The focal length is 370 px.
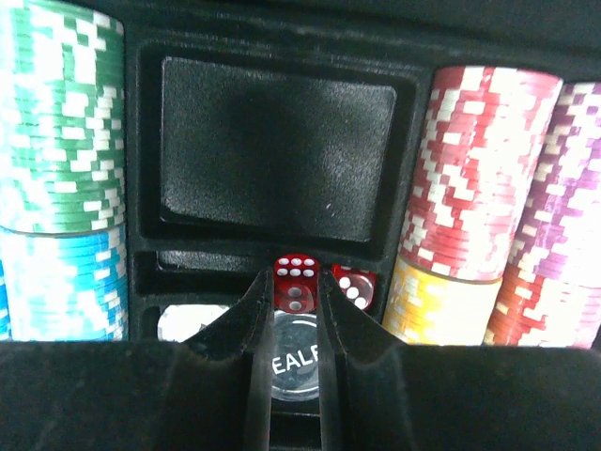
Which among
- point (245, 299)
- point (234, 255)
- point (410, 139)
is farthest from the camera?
point (234, 255)

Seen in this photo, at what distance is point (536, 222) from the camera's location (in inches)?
5.25

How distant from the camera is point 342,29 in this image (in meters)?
0.110

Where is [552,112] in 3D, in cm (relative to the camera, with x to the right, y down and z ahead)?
(8.8, -4.1, 12.7)

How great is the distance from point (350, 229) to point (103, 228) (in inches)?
3.79

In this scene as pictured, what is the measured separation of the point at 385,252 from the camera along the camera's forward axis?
14.6 centimetres

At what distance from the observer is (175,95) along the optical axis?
0.140 metres

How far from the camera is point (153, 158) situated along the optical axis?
5.55 inches

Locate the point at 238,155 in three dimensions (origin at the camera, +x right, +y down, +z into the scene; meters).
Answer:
(-0.025, -0.030, 0.148)

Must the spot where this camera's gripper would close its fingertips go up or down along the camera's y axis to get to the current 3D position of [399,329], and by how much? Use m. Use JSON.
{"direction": "down", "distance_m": 0.019}

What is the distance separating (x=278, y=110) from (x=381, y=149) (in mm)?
45

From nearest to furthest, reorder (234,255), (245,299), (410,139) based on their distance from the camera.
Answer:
1. (245,299)
2. (410,139)
3. (234,255)

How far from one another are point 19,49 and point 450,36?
0.404ft

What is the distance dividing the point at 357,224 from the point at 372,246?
0.012 m

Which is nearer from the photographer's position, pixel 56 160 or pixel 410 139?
pixel 56 160

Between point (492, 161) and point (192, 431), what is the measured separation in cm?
11.4

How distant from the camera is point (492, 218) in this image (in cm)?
12.1

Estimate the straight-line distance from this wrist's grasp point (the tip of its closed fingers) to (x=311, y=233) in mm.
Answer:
22

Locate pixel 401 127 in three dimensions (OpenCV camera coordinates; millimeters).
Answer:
(38, -38, 139)

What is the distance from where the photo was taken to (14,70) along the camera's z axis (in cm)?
10.1

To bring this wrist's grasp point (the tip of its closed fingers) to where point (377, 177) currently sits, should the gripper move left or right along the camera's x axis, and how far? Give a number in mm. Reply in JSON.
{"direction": "right", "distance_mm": 34}

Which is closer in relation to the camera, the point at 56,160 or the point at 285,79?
the point at 56,160

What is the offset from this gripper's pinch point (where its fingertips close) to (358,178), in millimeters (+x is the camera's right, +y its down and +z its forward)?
(25, -41, 5)

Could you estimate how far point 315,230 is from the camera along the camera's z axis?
0.524 feet

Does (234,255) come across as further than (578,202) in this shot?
Yes

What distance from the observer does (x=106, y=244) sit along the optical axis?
0.128 meters

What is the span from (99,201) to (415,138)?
111 mm
